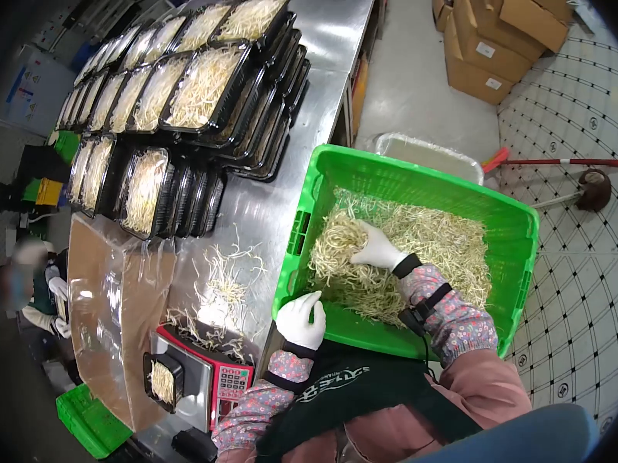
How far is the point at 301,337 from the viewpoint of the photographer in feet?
1.421

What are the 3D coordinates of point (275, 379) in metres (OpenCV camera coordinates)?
(-0.063, 0.286, 0.391)

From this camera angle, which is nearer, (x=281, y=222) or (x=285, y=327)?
(x=285, y=327)

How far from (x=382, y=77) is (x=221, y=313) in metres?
1.741

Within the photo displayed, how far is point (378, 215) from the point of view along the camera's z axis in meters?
0.739

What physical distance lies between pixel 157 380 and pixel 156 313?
210 mm

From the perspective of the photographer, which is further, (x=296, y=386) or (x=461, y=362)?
(x=296, y=386)

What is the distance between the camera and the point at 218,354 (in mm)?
584

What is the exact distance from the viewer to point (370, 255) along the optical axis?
1.585ft

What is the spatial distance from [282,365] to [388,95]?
1630 millimetres

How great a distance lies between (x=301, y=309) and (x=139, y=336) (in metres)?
0.485

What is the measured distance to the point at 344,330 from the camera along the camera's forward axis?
492mm

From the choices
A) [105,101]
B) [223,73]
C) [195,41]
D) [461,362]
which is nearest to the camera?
[461,362]

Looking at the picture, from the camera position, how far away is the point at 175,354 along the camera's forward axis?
0.504 meters

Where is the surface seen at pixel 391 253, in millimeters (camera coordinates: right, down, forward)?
(168, 46, 466)

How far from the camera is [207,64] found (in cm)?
28.9

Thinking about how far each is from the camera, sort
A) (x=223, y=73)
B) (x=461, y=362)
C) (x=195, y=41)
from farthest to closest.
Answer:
(x=195, y=41) > (x=223, y=73) > (x=461, y=362)

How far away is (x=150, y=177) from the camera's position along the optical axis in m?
0.375

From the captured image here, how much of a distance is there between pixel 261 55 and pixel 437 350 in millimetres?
627

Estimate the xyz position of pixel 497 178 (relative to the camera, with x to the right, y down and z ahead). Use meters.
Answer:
(1.328, -0.364, 1.246)

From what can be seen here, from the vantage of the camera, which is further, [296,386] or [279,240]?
[279,240]

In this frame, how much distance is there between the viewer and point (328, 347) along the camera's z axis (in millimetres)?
644

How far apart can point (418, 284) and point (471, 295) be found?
0.284 meters
